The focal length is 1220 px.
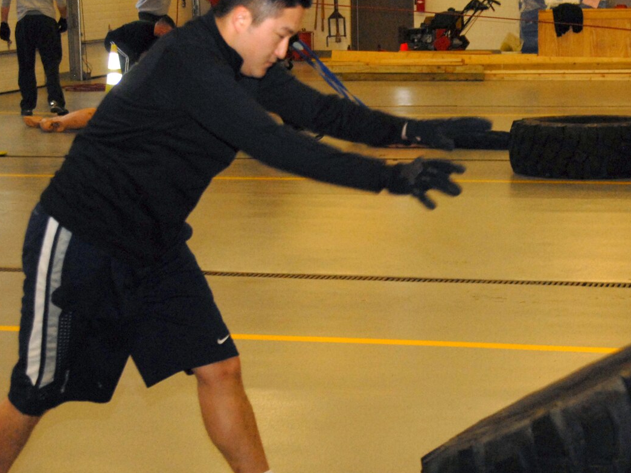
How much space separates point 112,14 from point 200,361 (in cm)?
1726

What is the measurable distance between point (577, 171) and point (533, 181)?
0.33 meters

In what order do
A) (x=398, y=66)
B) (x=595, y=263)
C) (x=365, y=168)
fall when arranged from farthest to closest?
(x=398, y=66), (x=595, y=263), (x=365, y=168)

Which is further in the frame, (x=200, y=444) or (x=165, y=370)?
(x=200, y=444)

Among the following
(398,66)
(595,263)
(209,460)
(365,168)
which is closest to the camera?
(365,168)

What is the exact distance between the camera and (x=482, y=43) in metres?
21.4

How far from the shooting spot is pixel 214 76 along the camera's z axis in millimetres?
2747

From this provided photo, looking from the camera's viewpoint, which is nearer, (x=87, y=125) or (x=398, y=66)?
(x=87, y=125)

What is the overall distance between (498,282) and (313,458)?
243 cm

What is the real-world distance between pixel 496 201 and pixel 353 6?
13.7 metres

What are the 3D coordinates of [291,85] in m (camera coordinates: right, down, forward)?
(-0.06, -0.39, 3.17)

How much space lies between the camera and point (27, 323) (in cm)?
300

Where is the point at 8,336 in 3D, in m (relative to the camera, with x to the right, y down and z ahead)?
(-1.30, 0.43, 5.28)

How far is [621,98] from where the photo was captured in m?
14.2

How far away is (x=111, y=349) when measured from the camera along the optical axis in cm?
300

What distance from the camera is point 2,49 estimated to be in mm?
16924

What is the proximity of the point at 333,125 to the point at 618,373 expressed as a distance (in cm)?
103

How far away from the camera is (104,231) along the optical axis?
9.59ft

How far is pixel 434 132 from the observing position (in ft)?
9.91

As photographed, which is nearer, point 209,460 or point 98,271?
point 98,271

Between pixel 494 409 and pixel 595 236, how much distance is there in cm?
306

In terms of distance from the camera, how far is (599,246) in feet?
22.1

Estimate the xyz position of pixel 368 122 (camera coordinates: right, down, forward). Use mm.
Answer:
(136, -294, 3157)
